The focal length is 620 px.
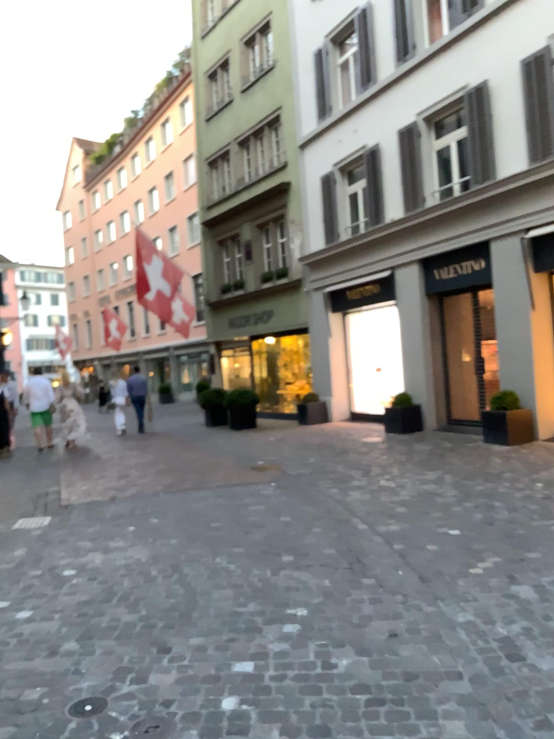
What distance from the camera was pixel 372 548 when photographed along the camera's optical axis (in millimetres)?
4461

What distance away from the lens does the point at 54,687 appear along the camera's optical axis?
273cm

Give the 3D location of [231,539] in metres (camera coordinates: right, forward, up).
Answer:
(-0.35, 4.86, -1.39)

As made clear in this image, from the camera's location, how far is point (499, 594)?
347 centimetres

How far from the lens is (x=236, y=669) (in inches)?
109

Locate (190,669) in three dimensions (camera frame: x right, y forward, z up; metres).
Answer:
(-0.38, 2.81, -1.39)

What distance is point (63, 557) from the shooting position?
15.1 ft

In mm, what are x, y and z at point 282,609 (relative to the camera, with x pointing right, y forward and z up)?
(39, 3432, -1365)

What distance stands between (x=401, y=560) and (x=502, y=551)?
0.69 meters

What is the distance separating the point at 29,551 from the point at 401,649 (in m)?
3.11

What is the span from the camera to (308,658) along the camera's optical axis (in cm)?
286

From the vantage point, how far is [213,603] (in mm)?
3568

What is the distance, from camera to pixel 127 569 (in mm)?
4270

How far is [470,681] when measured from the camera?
2.59m
